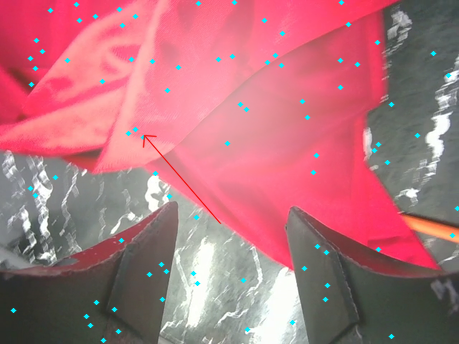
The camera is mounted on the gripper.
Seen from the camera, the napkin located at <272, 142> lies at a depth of 19.8 cm.
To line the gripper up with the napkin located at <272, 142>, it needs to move 3.0 cm to the right.
